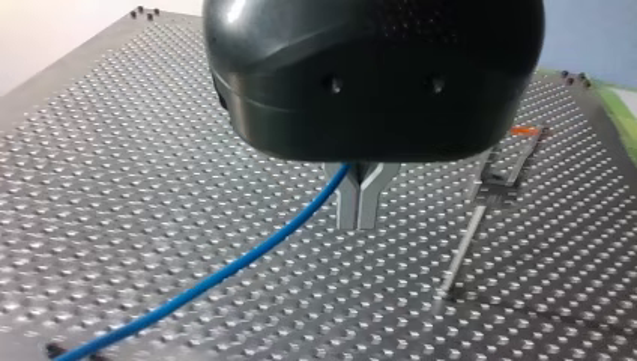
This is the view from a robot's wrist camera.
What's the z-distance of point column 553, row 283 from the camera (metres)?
0.412 metres, roughly.

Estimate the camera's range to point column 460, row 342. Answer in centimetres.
I'd say 35.4 centimetres.

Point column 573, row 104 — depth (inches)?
28.1 inches from the camera.

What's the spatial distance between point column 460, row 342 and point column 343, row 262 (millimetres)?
Just about 115 millimetres.

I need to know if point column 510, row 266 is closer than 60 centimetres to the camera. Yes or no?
Yes.

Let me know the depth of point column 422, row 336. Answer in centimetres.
Somewhere near 35.3 centimetres.

